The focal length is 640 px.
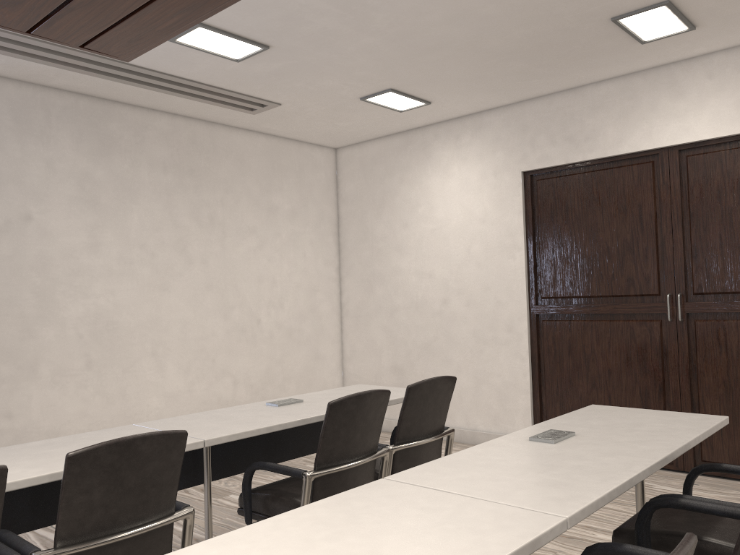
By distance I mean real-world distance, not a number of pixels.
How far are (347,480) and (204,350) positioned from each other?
3.17 meters

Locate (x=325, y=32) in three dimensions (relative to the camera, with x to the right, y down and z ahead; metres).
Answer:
(-0.27, -1.48, 3.86)

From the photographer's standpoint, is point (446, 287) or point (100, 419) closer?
point (100, 419)

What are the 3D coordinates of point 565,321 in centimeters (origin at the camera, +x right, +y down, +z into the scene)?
(158, 35, 517)

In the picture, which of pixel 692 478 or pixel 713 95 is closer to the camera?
pixel 692 478

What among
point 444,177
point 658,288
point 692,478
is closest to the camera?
point 692,478

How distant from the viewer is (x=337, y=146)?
6.73m

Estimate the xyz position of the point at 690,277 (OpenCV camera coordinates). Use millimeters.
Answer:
(2280, -4, 4560)

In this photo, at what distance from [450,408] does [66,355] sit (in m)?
3.23

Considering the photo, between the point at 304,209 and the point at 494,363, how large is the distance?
8.00ft

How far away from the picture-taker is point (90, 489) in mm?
1816

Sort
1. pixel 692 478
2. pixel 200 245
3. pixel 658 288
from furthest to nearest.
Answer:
pixel 200 245 > pixel 658 288 > pixel 692 478

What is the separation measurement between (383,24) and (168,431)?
2767 millimetres

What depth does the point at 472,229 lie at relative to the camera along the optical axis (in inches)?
224

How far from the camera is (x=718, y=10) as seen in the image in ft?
12.3

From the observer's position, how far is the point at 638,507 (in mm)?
2665

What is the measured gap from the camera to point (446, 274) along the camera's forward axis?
5.88m

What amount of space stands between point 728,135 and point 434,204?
8.10 feet

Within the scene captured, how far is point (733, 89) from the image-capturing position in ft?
14.2

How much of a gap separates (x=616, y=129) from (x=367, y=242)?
265 cm

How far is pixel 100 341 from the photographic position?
4850 mm

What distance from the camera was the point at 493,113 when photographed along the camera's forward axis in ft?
18.2

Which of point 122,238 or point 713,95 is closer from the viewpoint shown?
point 713,95
